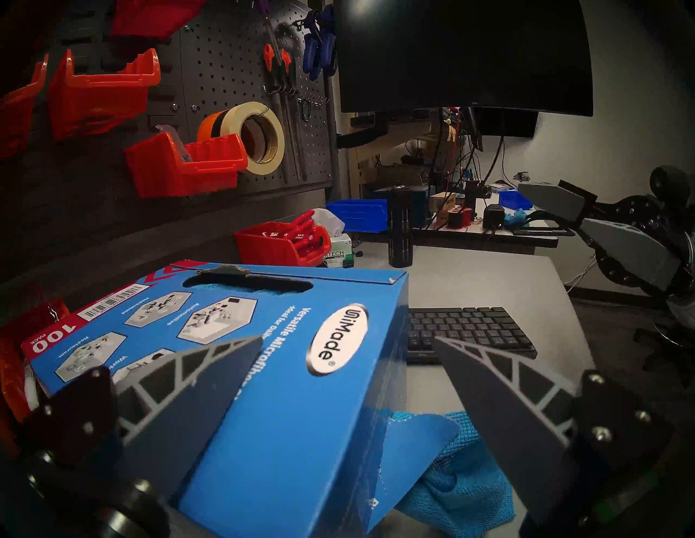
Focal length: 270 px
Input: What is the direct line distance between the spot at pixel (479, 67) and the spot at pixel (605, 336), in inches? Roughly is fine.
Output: Around 84in.
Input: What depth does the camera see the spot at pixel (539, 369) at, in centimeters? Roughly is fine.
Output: Depth: 7cm.
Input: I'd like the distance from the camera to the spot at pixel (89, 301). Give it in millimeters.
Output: Maybe 294mm.
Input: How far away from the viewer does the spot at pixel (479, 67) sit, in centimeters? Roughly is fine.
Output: Approximately 50cm.
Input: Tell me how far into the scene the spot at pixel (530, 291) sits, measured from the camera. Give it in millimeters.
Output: I'd estimate 514mm.
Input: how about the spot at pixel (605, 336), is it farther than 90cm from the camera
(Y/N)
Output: Y.
